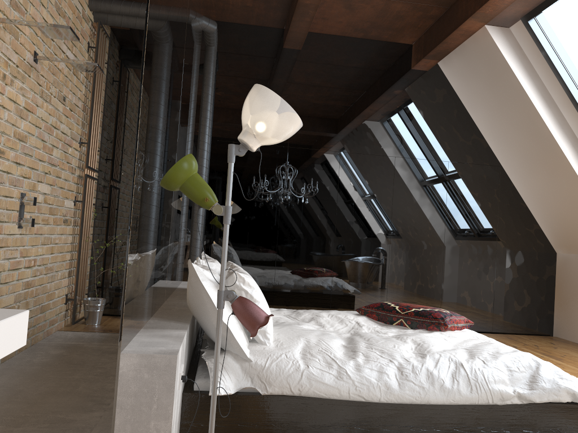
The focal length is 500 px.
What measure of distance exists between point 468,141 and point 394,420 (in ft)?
14.2

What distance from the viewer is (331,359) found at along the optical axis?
2.53 metres

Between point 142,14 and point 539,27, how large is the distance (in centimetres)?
373

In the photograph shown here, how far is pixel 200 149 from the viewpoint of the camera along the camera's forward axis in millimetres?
5347

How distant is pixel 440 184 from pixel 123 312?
480cm

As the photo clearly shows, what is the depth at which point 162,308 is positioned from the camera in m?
2.98

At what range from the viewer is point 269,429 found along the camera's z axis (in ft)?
7.89

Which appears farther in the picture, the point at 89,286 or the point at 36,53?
the point at 89,286

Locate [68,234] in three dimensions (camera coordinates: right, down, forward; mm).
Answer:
(-2021, 168, 4579)

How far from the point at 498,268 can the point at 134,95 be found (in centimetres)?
467

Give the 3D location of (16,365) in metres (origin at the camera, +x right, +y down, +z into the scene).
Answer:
(-1.81, 0.99, 3.31)

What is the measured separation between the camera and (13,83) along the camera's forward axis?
10.5 ft

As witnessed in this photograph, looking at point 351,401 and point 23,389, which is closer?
point 351,401

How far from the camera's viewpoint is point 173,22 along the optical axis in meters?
2.63

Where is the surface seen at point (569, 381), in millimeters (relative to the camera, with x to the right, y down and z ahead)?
(1453, 854, 2590)

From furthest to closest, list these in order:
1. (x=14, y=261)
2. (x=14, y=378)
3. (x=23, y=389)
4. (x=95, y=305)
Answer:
1. (x=95, y=305)
2. (x=14, y=261)
3. (x=14, y=378)
4. (x=23, y=389)

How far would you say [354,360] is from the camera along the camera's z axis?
100 inches

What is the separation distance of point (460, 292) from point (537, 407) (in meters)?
3.42

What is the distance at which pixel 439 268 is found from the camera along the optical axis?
19.4 feet

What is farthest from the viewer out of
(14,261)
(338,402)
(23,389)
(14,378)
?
(14,261)

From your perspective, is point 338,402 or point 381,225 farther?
point 381,225

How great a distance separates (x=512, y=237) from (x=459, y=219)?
2.31 feet

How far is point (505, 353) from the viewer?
9.03 ft
